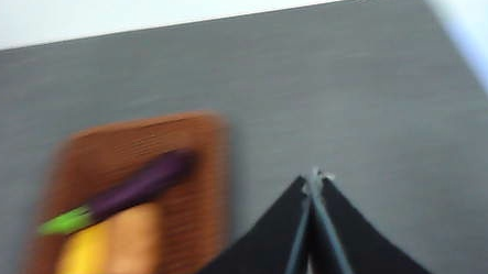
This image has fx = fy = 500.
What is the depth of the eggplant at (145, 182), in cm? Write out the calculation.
Actual size ≈ 18.2 cm
Edges: (61, 233), (195, 154)
Size in the image = √((195 - 61)² + (233 - 154)²) = 156 px
Distance from the camera = focal length × actual size / size in the image = 500 × 18.2 / 156 = 58.3 cm
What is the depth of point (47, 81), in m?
0.796
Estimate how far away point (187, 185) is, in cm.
64.2
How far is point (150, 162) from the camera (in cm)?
62.3
